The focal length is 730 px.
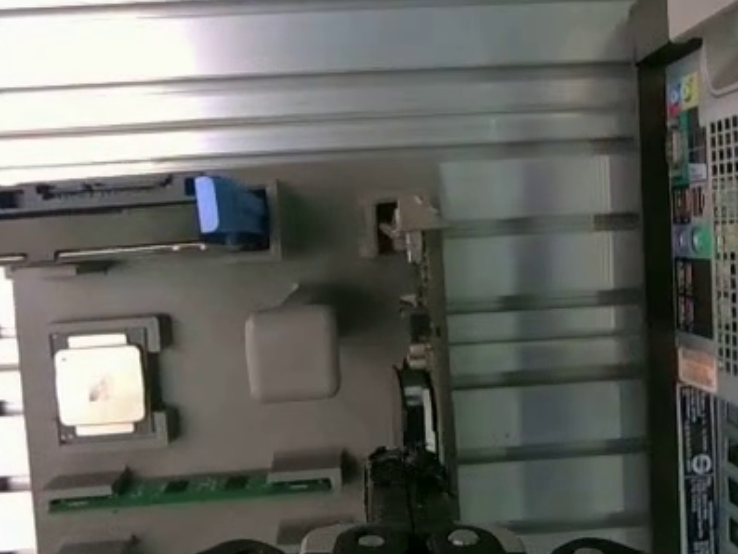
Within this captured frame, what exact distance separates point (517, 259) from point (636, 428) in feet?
0.362

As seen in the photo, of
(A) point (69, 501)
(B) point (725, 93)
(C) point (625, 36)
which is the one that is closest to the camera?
(B) point (725, 93)

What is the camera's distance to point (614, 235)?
1.254 ft

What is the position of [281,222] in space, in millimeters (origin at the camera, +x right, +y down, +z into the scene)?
(-41, -26, 343)

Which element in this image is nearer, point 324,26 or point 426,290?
point 426,290

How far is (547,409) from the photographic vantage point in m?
0.386

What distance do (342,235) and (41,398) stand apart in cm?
17.3

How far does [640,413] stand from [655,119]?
0.502 ft

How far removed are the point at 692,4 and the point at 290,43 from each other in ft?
0.622

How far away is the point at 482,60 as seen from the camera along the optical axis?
0.375 m

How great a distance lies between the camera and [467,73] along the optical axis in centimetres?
37.5

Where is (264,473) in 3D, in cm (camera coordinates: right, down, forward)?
(-5.2, 9.9, 37.1)

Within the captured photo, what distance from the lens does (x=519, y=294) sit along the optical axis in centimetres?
38.3

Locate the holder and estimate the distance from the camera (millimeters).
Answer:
(290, 357), 234 millimeters

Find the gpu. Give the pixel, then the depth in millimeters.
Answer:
[417,365], 313 millimeters

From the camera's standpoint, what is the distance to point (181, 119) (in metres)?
0.374

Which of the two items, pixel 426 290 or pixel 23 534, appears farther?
pixel 23 534

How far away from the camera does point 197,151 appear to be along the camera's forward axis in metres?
0.375

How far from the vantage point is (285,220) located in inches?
13.83
